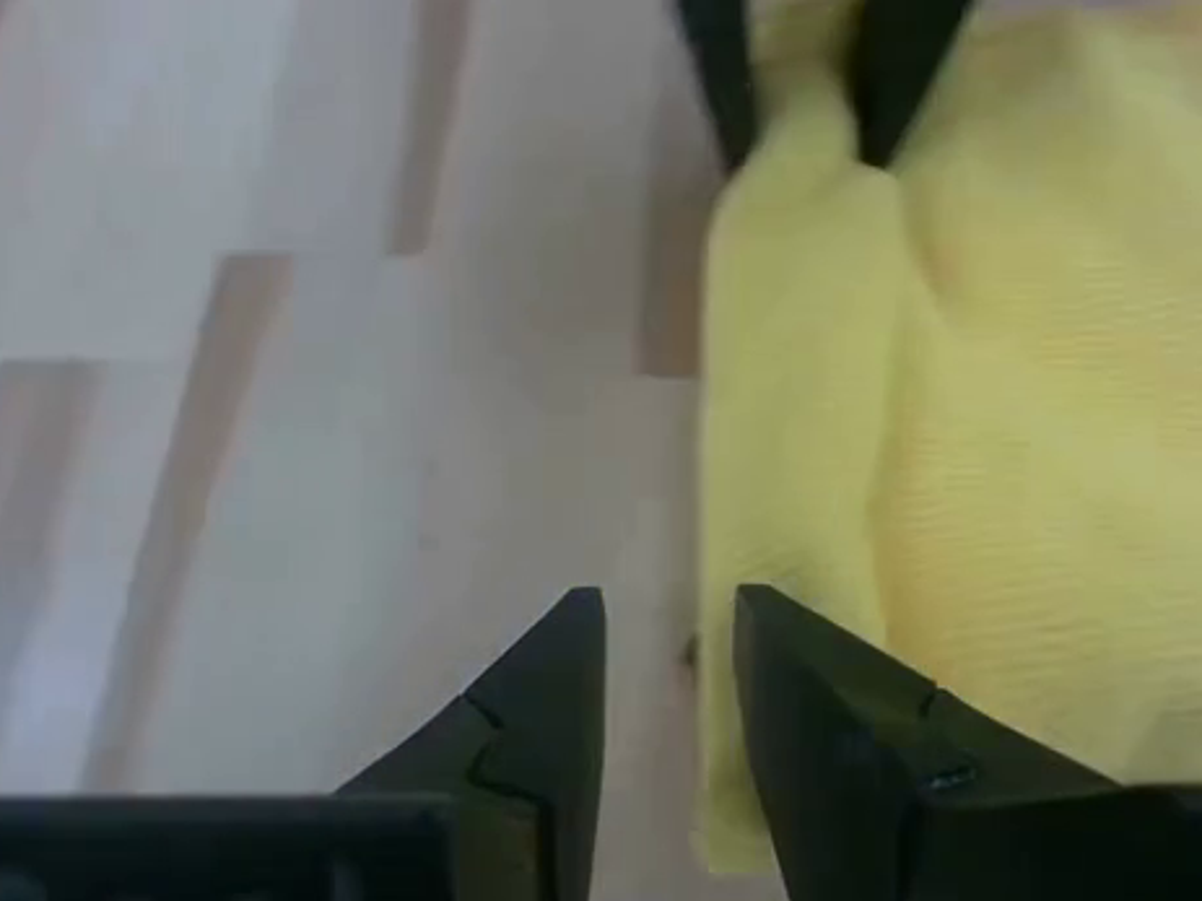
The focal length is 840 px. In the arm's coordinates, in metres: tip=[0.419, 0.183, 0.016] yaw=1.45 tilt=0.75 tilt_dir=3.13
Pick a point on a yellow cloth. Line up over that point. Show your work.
Yellow cloth: pixel (1060, 458)
Where the gripper would land: (661, 658)
Offset right in the picture ≈ 0.065 m
Offset up in the picture ≈ 0.028 m
Picture right, in the arm's axes = (cos(yaw), sin(yaw)) = (cos(1.45), sin(1.45)) = (0.121, 0.993)
Picture up, in the arm's axes = (-sin(yaw), cos(yaw)) = (-0.993, 0.121)
Move = offset right × picture right + offset up × picture up = 0.065 × (0.121, 0.993) + 0.028 × (-0.993, 0.121) = (-0.020, 0.068) m
Target = tip + move = (0.419, 0.183) + (-0.020, 0.068) = (0.399, 0.251) m
Distance to move = √((-0.020)² + 0.068²) = 0.071 m
Lined up already (within 0.02 m)? 0.071 ≥ 0.02, so no
